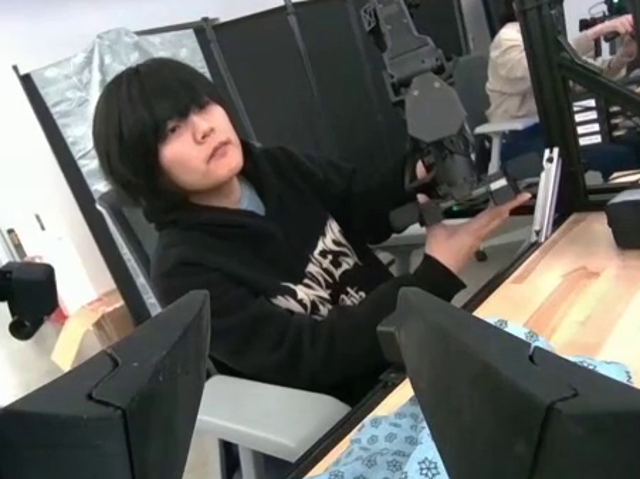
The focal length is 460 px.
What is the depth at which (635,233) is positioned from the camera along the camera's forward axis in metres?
0.593

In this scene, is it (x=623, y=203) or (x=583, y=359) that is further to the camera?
(x=623, y=203)

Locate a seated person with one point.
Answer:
(230, 268)

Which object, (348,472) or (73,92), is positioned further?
(73,92)

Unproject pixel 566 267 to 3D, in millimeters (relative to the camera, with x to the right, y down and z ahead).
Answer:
(307, 35, 613)

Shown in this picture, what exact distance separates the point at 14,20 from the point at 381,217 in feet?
9.444

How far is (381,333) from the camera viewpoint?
514mm

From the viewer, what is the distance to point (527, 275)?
62.6cm

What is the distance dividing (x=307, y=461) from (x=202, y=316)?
0.369m

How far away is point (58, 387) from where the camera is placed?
6.1cm

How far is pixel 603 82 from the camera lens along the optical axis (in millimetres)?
716

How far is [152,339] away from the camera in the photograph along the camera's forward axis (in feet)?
0.253

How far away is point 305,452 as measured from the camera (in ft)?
1.386

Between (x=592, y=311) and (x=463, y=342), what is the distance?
50.6 centimetres

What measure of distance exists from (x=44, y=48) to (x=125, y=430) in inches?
125.81

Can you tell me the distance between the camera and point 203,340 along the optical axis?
97 mm

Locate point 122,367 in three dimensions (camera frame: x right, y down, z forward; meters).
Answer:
(-0.030, 0.019, 0.067)
